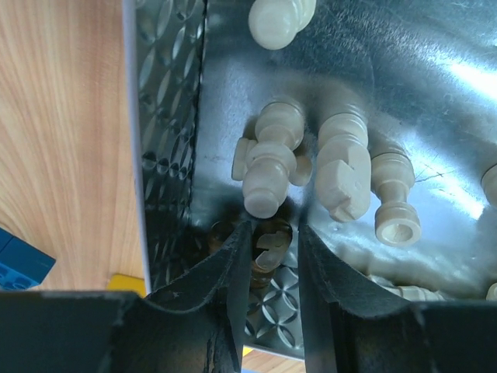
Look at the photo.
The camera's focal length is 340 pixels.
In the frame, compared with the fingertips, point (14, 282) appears lower.
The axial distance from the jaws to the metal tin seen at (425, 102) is 1.2 cm.
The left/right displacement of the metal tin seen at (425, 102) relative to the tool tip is 5.0 cm right.
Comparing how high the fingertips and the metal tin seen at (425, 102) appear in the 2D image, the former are lower.
